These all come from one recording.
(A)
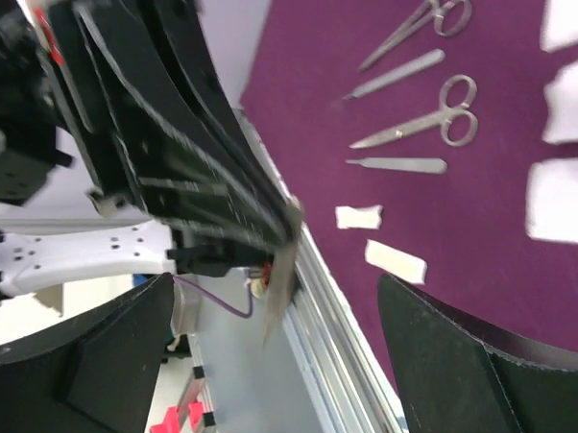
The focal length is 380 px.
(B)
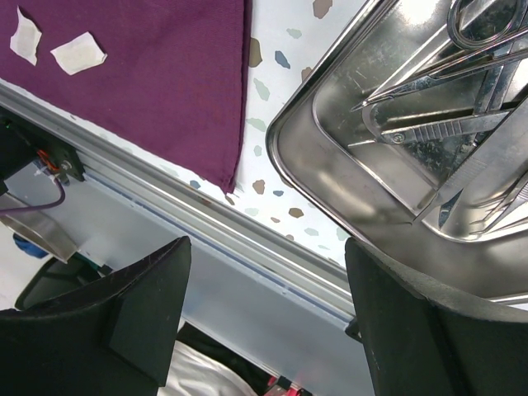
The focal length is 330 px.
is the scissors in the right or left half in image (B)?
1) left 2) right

2) right

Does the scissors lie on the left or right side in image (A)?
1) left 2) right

2) right

